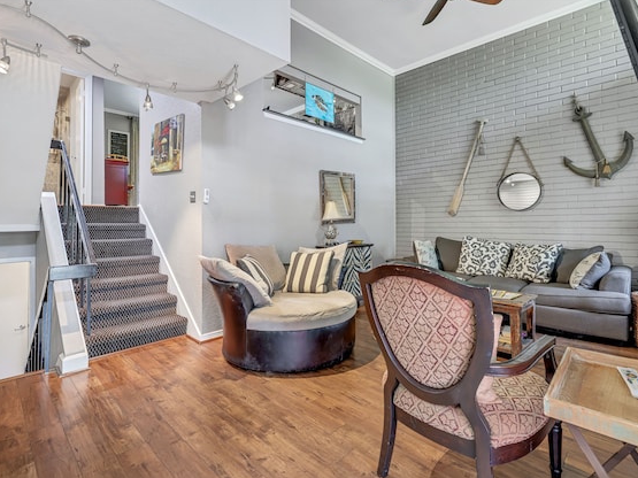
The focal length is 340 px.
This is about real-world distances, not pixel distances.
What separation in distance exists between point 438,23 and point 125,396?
5049 mm

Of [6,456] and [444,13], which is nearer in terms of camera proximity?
[6,456]

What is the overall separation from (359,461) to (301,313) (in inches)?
43.2

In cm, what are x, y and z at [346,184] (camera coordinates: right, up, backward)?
(39, 76, -472)

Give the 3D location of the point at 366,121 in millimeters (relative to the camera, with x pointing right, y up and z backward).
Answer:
(709, 1762, -5087)

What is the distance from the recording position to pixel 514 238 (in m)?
4.45

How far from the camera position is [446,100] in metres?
5.04

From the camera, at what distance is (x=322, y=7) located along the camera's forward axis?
12.8ft

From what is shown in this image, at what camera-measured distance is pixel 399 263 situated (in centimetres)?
127

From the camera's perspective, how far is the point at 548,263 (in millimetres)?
3776

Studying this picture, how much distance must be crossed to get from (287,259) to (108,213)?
2360 mm

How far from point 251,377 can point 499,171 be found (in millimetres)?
4064

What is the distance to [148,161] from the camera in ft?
14.1

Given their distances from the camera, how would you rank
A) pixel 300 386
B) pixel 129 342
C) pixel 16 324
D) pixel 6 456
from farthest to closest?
pixel 16 324, pixel 129 342, pixel 300 386, pixel 6 456

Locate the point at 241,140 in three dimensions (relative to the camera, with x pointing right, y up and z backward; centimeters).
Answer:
(-80, 103, -357)

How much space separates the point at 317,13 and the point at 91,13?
2.82 metres

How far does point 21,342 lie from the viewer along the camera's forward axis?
192 inches

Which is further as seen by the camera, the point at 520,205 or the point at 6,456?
the point at 520,205

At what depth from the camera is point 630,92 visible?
363 centimetres

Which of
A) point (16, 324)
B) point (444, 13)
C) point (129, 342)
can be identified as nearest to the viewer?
point (129, 342)

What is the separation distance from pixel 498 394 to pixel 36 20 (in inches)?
118

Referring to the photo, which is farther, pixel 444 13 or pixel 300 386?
pixel 444 13

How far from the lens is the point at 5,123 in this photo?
2.58 metres
